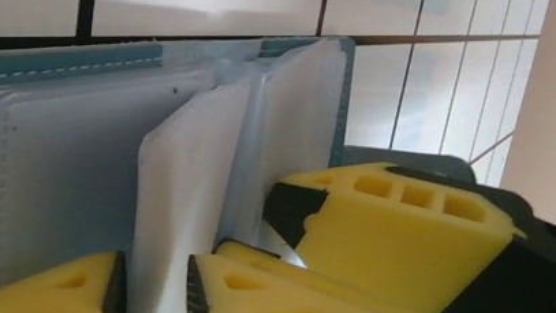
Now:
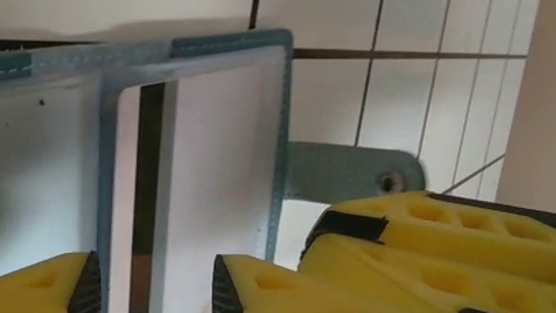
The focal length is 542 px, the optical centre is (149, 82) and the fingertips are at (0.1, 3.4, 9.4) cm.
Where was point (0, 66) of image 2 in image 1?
[139, 55]
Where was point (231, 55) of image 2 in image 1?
[306, 55]
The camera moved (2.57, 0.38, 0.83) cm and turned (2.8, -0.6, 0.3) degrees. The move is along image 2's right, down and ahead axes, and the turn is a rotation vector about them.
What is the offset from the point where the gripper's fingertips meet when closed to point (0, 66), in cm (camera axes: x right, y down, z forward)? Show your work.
Match in image 1: (139, 55)
Lens distortion: small
Corrected for the turn = (139, 55) rotated by (-2.8, 0.6, -0.3) degrees = (145, 82)
Shift in x = 145 - 0 = 145 px
Pixels from centre = 145 - 149 = -4 px
Depth = (focal length · move right - pixels from centre · move ahead) / shift = (542 · 2.57 - (-4) · 0.83) / 145 = (1392.94 - (-3.32)) / 145 = 1396.26 / 145 = 9.6 cm
Right of the camera = (x - centre x) · depth / focal length = (0 - 149) · 9.6 / 542 = -2.6 cm
Down from the camera = (y - centre y) · depth / focal length = (66 - 82) · 9.6 / 542 = -0.3 cm
From the fingertips = (right, down, depth) - fingertips = (-2.6, -0.3, 9.6) - (0.1, 3.4, 9.4) = (-2.7, -3.7, 0.2) cm
Would the fingertips close on that exact spot? no
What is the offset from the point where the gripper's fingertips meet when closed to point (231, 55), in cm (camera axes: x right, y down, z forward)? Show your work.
Match in image 1: (306, 55)
Lens distortion: small
Corrected for the turn = (306, 55) rotated by (-2.8, 0.6, -0.3) degrees = (312, 81)
Shift in x = 312 - 231 = 81 px
Pixels from centre = 312 - 149 = 163 px
Depth = (focal length · move right - pixels from centre · move ahead) / shift = (542 · 2.57 - 163 · 0.83) / 81 = (1392.94 - 135.29) / 81 = 1257.65 / 81 = 15.5 cm
Right of the camera = (x - centre x) · depth / focal length = (231 - 149) · 15.5 / 542 = 2.3 cm
Down from the camera = (y - centre y) · depth / focal length = (55 - 82) · 15.5 / 542 = -0.8 cm
From the fingertips = (right, down, depth) - fingertips = (2.3, -0.8, 15.5) - (0.1, 3.4, 9.4) = (2.2, -4.2, 6.1) cm
Would the fingertips close on that exact spot? no
